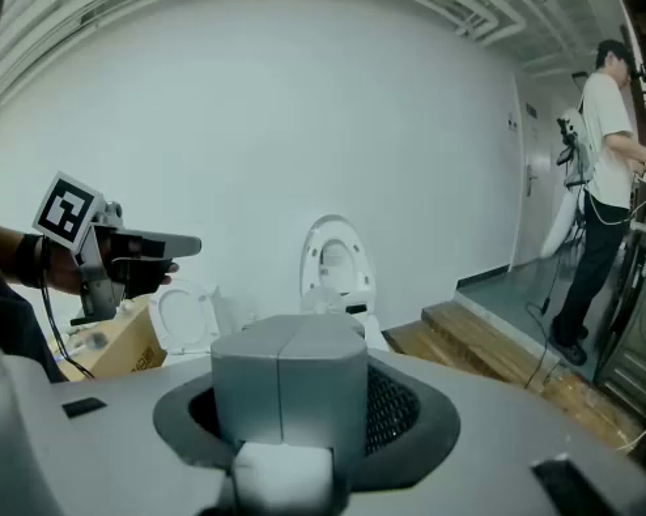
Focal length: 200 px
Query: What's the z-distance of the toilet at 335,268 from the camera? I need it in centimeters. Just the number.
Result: 111.4
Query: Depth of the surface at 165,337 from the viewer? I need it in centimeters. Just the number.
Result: 84.0
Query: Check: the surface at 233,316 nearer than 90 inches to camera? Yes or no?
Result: Yes.
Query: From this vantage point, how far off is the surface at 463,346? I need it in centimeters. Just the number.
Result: 112.6
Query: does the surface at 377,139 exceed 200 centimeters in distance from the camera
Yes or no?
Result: No.
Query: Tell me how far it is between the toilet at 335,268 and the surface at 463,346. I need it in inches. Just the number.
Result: 40.2
